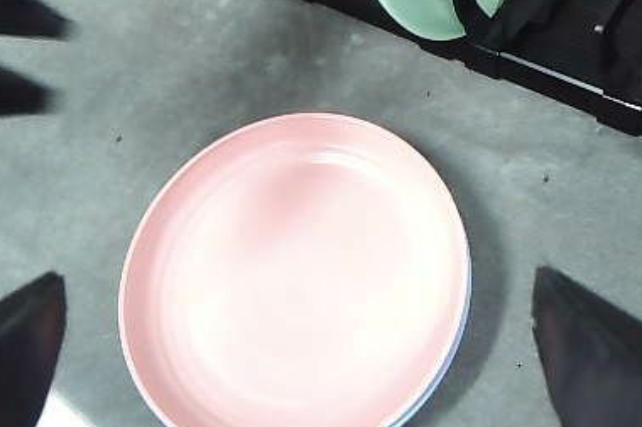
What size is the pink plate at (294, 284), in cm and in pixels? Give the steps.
Physical size ≈ 20.1 cm
Edges: (165, 423), (425, 163)
Apparent size = √((425 - 165)² + (423 - 163)²) = 368 px
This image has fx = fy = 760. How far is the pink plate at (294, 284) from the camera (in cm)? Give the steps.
Depth = focal length × physical size / apparent size = 760 × 20.1 / 368 = 41.5 cm
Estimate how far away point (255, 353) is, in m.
0.43
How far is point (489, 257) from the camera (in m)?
0.42
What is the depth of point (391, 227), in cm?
44.2
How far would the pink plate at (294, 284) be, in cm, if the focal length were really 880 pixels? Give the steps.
Depth = focal length × physical size / apparent size = 880 × 20.1 / 368 = 48.1 cm
